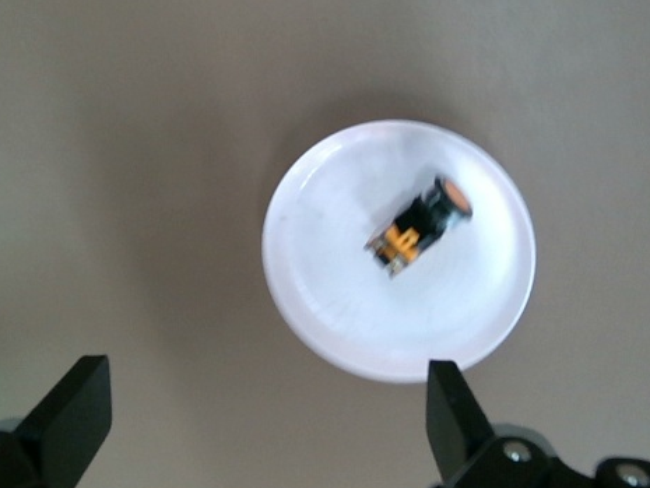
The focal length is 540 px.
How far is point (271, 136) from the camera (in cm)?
39.6
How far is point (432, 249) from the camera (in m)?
0.38
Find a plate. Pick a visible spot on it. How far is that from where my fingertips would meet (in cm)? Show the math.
Where the fingertips would meet: pixel (273, 372), depth ≈ 16.4 cm
Plate: pixel (453, 305), depth ≈ 38.0 cm
Forward = object depth − fingertip depth = 38.0 − 16.4 = 21.6 cm
Right of the fingertips ≈ 11.2 cm
Down from the fingertips ≈ 3.2 cm
Straight-line distance = √(forward² + right² + down²) = √(21.6² + 11.2² + 3.2²) = 24.5 cm
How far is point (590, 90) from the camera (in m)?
0.34
